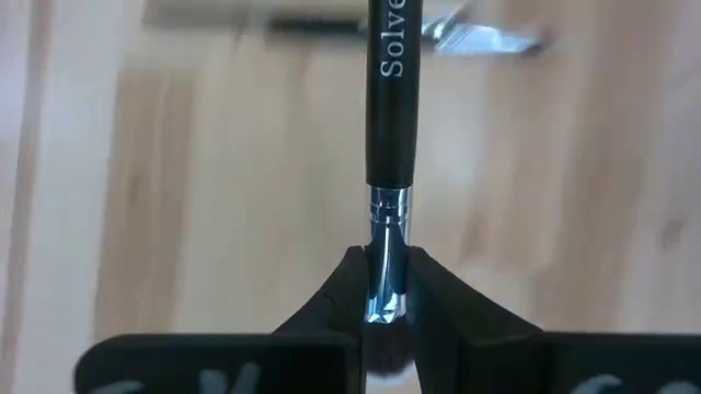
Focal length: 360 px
which of the spot at (x=324, y=131) and the brush at (x=390, y=99) does the camera see from farther away spot at (x=324, y=131)
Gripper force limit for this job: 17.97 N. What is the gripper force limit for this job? 17.97 N
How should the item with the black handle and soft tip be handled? Hold it gently and avoid crushing the bristles.
Say which is more distant from the camera: the spot at (x=417, y=291) or the spot at (x=278, y=116). spot at (x=278, y=116)
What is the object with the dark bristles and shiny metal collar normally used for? It is normally used for applying or blending makeup.
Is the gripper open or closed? Closed, or nearly closed
